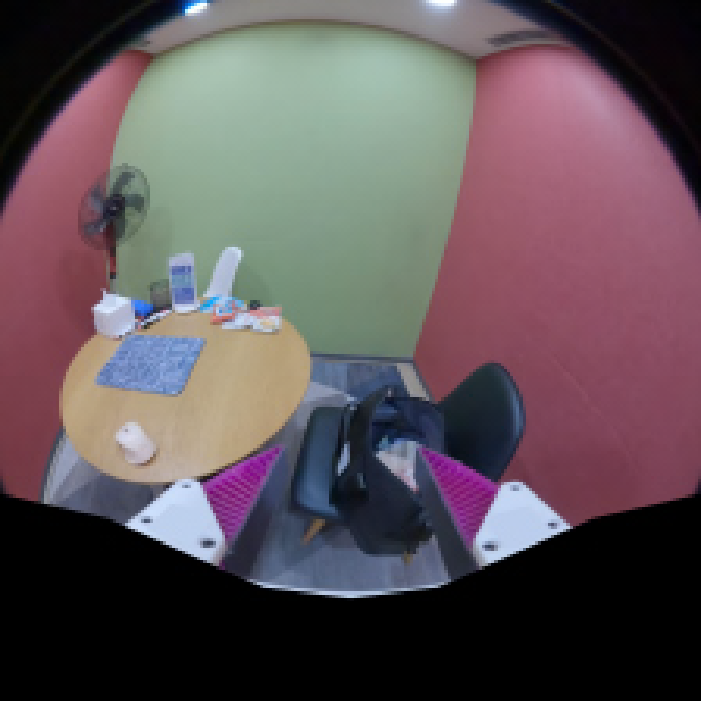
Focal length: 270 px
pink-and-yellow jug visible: Nope
depth to the blue patterned mouse mat: 22.6 in
black chair (x, y): (483, 405)
